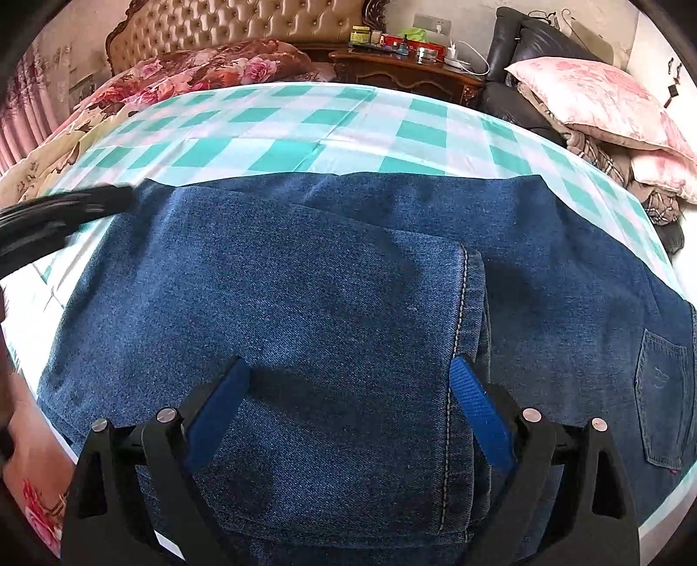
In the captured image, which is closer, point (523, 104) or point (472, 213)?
point (472, 213)

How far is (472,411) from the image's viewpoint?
0.275 feet

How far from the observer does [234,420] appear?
96 millimetres

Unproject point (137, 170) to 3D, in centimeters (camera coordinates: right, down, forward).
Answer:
(-26.7, -14.8, 23.2)

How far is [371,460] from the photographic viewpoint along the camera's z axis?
0.089 meters

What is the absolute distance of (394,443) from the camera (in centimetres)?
9.2

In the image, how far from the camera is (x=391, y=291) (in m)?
0.123

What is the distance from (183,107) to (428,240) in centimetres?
53.4

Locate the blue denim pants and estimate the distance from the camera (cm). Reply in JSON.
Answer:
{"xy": [330, 330], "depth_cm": 11.4}

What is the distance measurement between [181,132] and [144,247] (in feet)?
0.878

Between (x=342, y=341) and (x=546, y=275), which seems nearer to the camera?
(x=342, y=341)

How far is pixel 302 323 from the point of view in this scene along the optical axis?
0.116 m

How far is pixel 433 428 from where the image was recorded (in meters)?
0.095

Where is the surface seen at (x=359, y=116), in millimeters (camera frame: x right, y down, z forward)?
(10, -211, 280)

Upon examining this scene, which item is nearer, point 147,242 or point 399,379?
point 399,379

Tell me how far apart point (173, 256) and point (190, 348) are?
60 millimetres

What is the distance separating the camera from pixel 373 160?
0.219m
